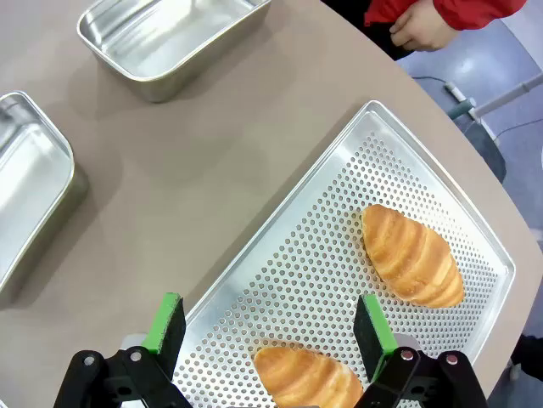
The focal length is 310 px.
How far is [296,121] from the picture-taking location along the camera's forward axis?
29.1 cm

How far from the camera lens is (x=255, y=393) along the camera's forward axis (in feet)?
0.796

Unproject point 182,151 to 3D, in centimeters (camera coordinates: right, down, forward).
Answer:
(-8.0, -5.2, 26.3)

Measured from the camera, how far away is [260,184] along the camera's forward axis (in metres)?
0.274

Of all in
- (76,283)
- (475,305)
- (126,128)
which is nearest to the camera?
(76,283)

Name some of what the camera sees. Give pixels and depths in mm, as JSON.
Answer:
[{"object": "perforated metal tray", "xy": [339, 246], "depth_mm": 280}]

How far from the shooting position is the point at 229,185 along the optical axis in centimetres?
26.8

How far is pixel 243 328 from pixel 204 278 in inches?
2.17

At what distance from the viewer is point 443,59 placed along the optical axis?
1584 mm

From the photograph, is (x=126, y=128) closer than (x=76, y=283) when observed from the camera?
No

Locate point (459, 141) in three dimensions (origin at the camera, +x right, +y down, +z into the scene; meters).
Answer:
(0.241, -0.088, 0.340)

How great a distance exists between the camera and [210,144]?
270 millimetres

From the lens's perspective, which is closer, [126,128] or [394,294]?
[126,128]

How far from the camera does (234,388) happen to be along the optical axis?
24.0 centimetres

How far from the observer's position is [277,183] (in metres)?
0.277

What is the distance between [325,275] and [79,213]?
229mm

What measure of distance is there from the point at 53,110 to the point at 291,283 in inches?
11.34

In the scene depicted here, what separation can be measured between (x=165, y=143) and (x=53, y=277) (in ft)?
0.530
